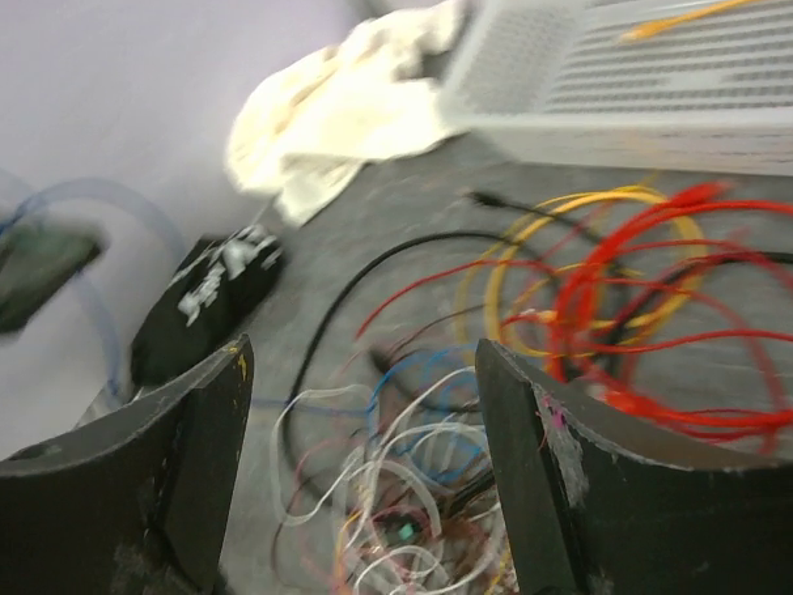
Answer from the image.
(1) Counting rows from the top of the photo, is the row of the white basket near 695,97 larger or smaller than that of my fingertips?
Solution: The row number is smaller for the white basket near 695,97.
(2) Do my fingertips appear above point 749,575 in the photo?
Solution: Yes.
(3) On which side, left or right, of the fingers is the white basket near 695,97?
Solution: I'm going with right.
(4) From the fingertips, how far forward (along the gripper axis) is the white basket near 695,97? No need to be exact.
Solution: Approximately 31 centimetres.
